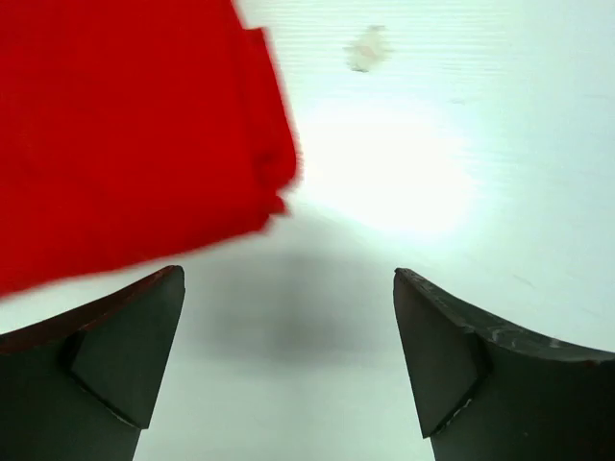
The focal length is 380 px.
From the look of it, point (553,109) is 25 cm from the camera.
Along the camera's viewing axis, point (571,360) is 6 cm out.
From the lens, point (528,25) is about 25 cm away.
The camera sees point (568,266) at a depth of 26 cm.
Point (197,372) has a depth from the camera of 27 cm.
The z-distance from the camera to point (184,192) is 26 cm.
Relative to the camera, point (577,239) sits at a depth of 25 cm.
